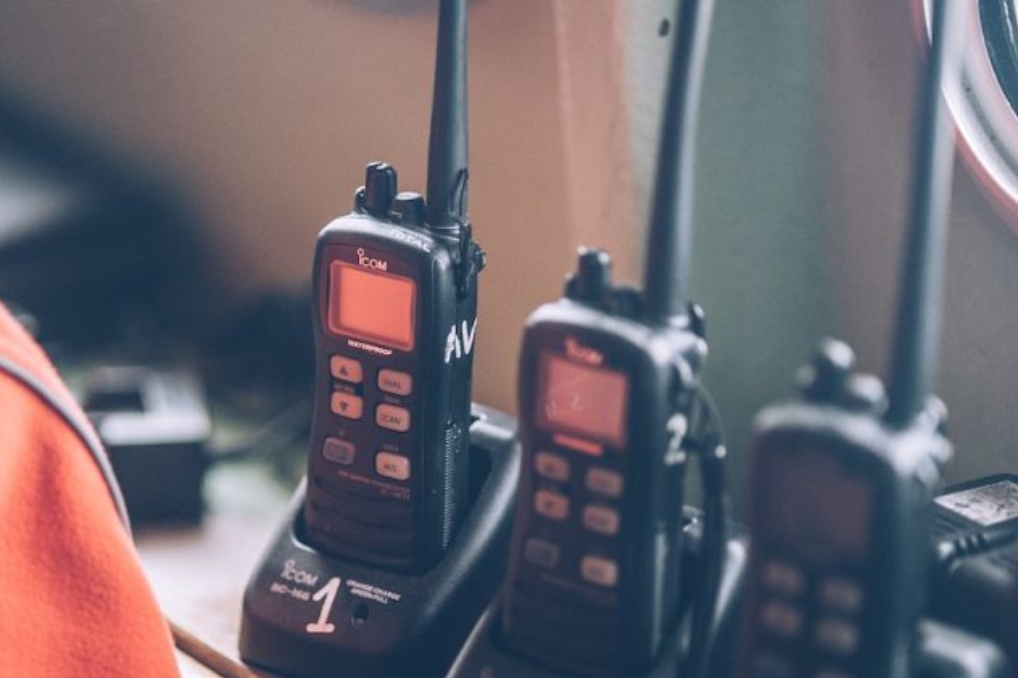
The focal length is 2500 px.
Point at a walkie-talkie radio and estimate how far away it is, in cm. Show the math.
Pixel: (603, 475)
Endpoints: (585, 673), (606, 258)
Apparent size = √((606 − 585)² + (673 − 258)²) = 416 px
Real size ≈ 14.1 cm
Depth = focal length × real size / apparent size = 2500 × 14.1 / 416 = 84.7 cm
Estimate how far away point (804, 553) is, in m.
0.77
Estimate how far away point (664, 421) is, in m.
0.83
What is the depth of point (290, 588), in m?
0.96
